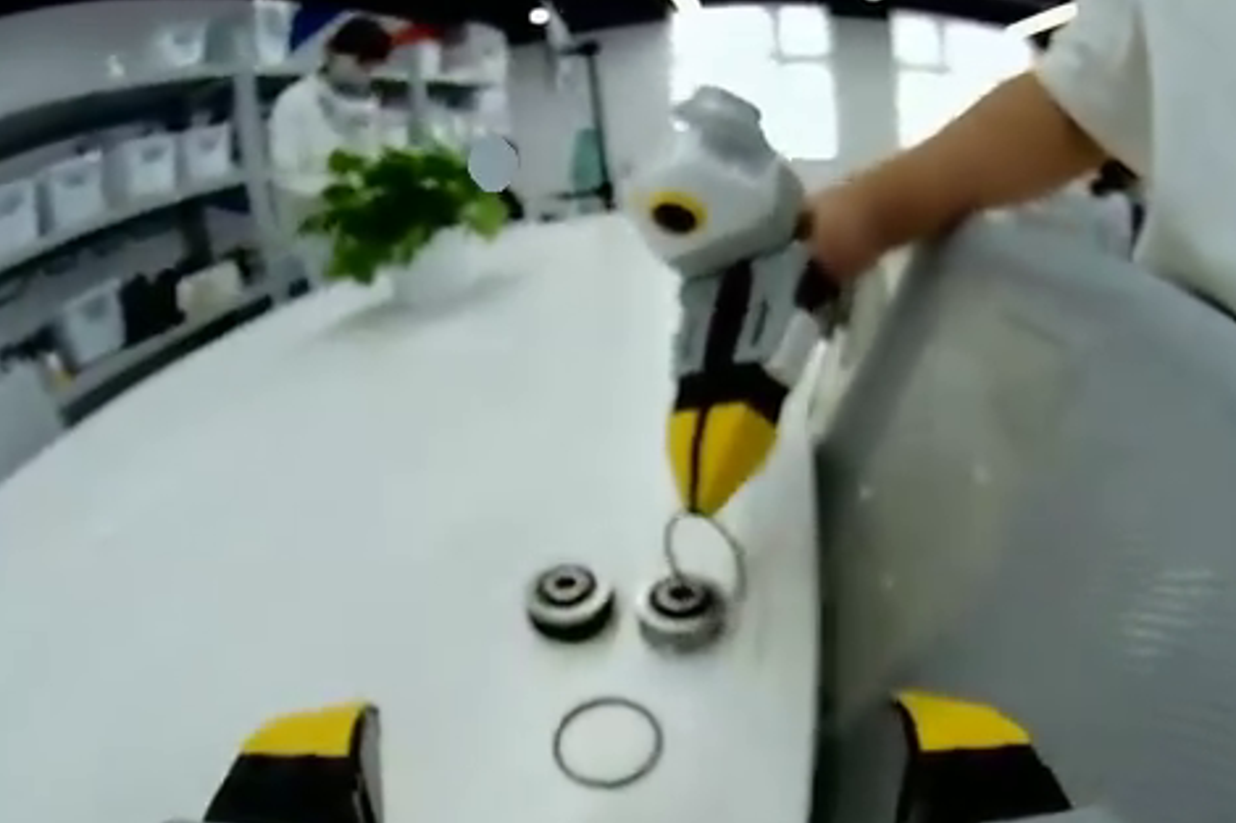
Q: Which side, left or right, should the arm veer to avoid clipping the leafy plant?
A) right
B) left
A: A)
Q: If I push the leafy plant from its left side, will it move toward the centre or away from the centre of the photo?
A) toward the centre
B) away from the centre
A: A)
